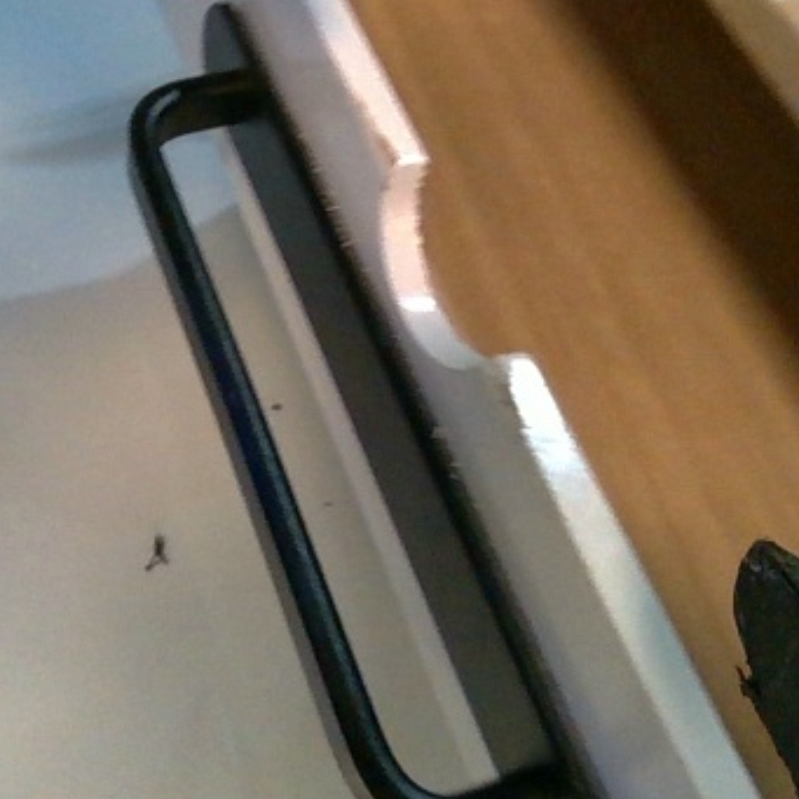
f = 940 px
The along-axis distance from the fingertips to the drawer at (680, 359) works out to 14 cm.
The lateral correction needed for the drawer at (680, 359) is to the right.
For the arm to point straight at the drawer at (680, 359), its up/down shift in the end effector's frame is 5 cm down.
